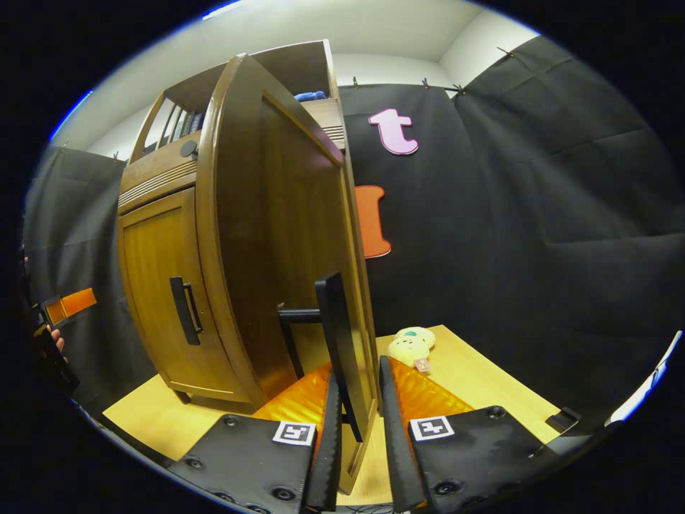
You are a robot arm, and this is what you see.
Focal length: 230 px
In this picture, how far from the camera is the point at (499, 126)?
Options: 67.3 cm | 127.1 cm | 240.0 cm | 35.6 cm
67.3 cm
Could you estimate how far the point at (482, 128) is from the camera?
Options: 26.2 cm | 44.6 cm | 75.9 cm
75.9 cm
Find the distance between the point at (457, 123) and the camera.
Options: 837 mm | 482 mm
837 mm
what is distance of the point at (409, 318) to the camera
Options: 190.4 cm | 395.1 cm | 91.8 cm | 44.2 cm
91.8 cm
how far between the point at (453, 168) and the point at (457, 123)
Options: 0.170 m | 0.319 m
0.319 m
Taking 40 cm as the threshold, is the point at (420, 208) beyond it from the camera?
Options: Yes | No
Yes
